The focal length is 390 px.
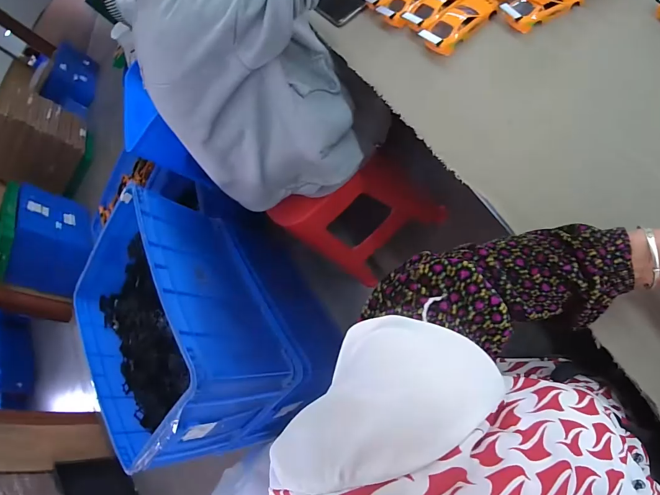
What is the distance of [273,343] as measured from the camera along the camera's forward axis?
36.94 inches

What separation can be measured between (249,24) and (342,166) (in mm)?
323

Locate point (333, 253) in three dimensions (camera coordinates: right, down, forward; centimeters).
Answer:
(1.0, 1.6, 102.4)

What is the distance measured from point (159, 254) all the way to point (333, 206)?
16.95 inches

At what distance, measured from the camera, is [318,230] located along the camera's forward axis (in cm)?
94.5

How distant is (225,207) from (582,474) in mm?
1275

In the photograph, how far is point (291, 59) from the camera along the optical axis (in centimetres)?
60.3

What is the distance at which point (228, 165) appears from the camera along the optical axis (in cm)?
69.5

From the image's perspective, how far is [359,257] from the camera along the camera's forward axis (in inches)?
41.85

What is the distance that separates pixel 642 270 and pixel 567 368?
180mm

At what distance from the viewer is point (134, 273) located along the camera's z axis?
1045 millimetres

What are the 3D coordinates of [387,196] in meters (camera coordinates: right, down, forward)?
(0.157, -0.139, 1.047)

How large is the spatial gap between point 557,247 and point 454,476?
220 mm

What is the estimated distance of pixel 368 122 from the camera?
0.728 metres

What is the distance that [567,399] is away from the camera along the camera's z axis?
0.238 meters

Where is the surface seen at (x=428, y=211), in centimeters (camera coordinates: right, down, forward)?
(29.6, -10.8, 113.3)

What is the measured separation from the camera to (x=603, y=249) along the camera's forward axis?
25.6 centimetres
